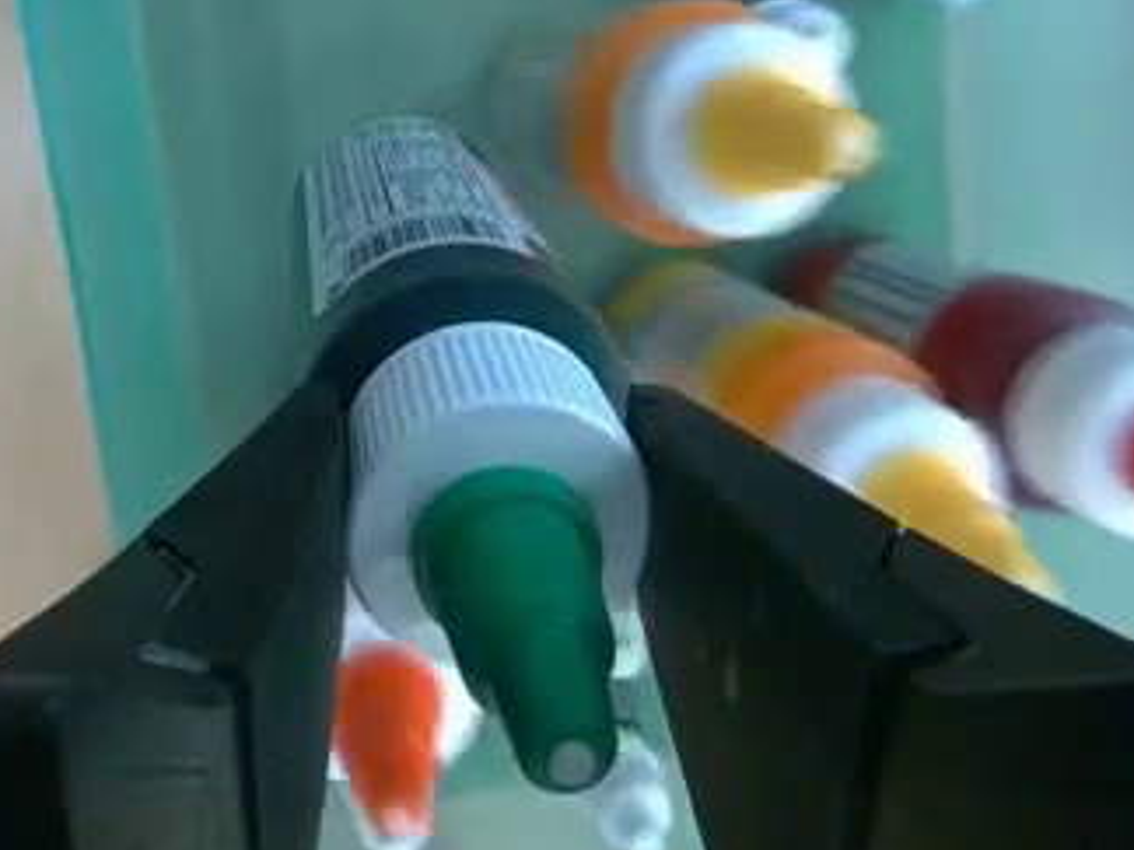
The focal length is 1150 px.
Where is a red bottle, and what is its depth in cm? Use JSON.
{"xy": [1107, 411], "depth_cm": 15.1}
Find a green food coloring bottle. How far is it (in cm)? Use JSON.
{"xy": [470, 445], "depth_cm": 9.5}
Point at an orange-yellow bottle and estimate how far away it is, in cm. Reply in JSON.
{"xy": [722, 120], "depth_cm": 13.7}
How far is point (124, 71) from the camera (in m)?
0.23
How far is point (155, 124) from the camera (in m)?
0.23
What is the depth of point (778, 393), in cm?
16.5
